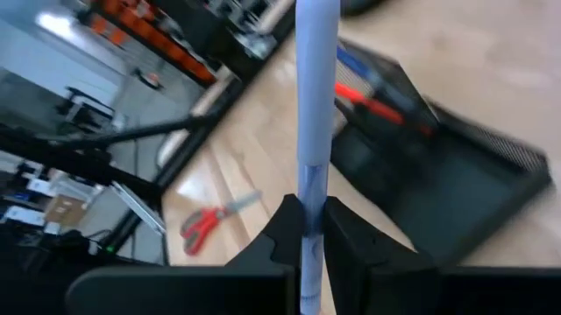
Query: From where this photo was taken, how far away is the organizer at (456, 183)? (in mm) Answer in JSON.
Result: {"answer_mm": 254}
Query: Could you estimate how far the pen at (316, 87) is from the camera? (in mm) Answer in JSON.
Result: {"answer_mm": 84}
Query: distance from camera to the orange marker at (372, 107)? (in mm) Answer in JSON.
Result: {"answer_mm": 294}
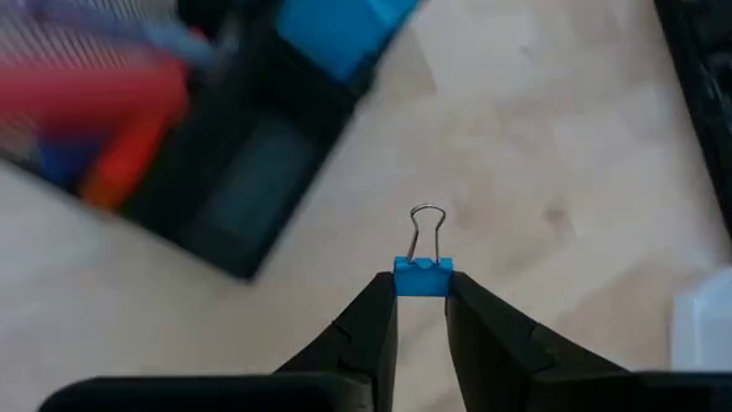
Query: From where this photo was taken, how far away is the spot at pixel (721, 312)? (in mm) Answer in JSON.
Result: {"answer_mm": 310}
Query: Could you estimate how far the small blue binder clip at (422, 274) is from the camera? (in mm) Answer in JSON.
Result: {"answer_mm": 103}
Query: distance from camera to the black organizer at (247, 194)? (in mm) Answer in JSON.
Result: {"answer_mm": 219}
